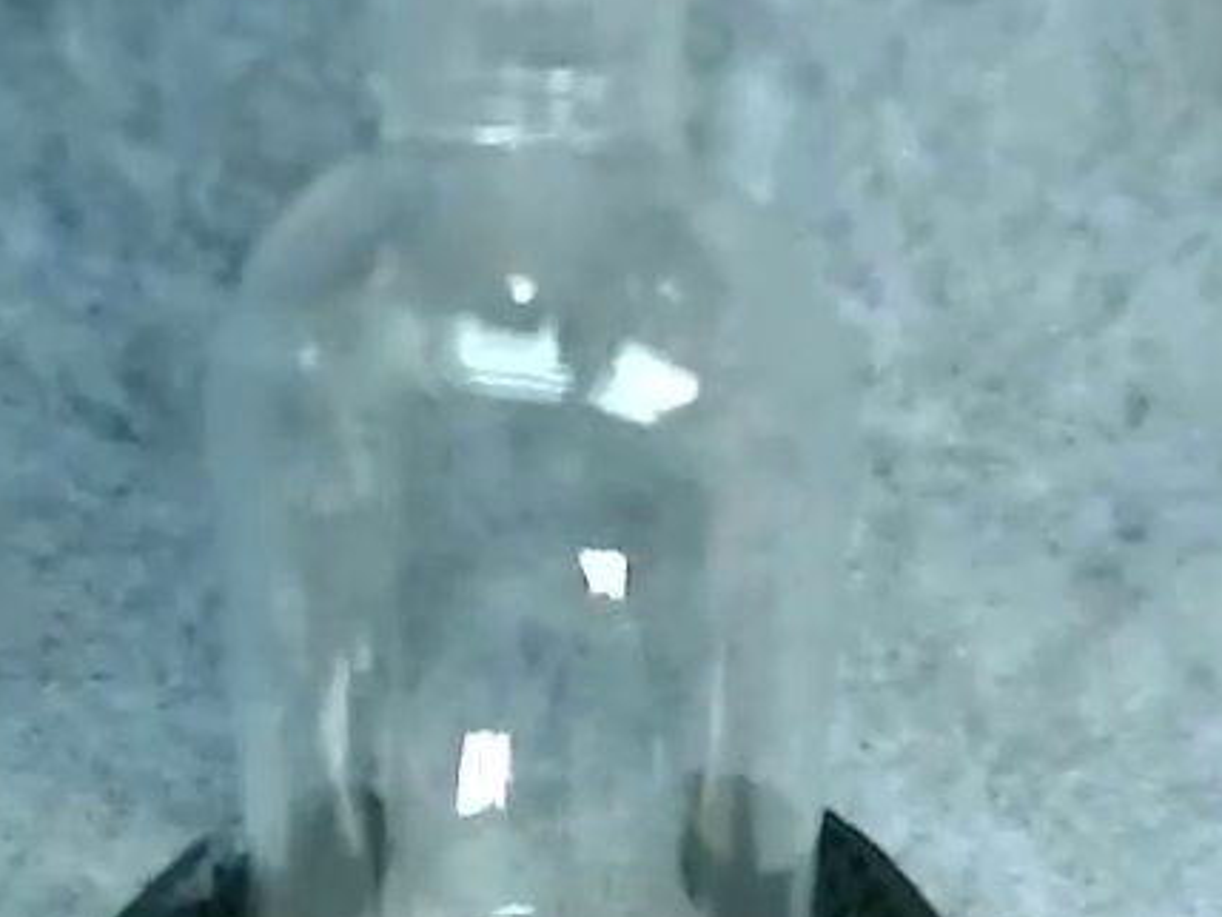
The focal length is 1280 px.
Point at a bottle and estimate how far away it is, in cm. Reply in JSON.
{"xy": [525, 397], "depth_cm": 9.7}
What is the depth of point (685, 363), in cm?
9.7
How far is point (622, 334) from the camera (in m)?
0.095
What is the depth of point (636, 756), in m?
0.109
